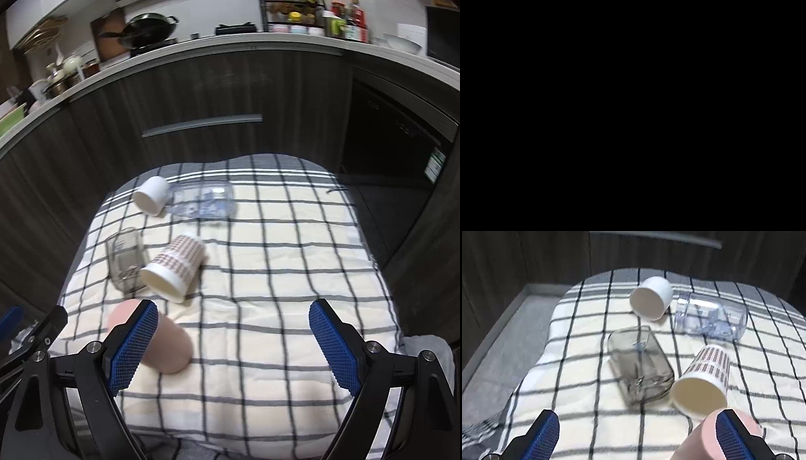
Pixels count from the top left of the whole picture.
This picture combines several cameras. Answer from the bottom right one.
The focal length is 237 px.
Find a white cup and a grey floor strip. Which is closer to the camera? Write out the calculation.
White cup: pixel (651, 297), depth ~ 39.6 cm
Grey floor strip: pixel (501, 351), depth ~ 98.8 cm
Compare the depths: 39.6 < 98.8
Answer: white cup
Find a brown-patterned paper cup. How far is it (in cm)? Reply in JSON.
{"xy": [701, 383], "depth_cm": 26.5}
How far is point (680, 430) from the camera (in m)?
0.287
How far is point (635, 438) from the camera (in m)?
0.276
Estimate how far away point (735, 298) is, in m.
0.506
